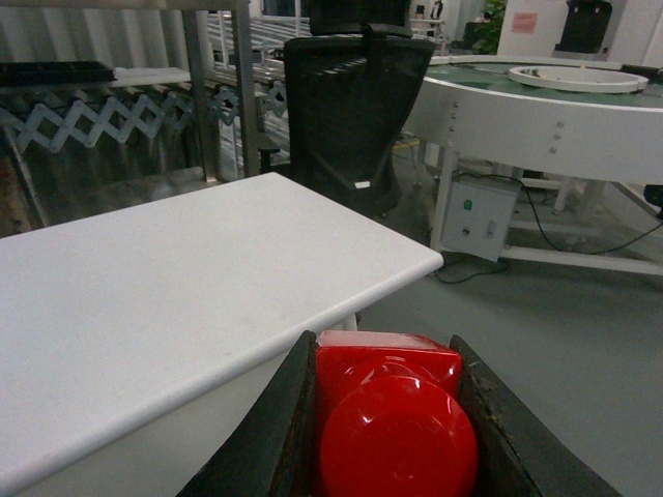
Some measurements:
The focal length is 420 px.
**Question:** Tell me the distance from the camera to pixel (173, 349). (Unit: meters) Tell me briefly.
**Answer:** Estimated at 0.47 m.

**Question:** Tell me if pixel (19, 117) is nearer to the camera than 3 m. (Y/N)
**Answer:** Y

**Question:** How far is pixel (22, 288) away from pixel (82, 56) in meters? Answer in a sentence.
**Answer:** That's roughly 1.87 m.

